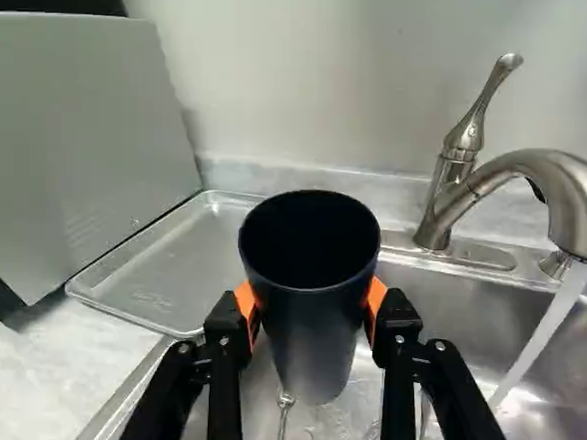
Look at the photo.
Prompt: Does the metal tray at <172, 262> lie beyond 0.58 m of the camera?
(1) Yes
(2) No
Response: (2)

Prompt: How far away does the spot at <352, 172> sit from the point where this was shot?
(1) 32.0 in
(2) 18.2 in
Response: (2)

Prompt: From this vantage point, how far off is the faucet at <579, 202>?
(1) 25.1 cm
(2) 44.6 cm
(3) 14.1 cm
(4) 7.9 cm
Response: (3)

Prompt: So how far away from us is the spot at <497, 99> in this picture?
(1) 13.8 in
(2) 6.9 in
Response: (1)

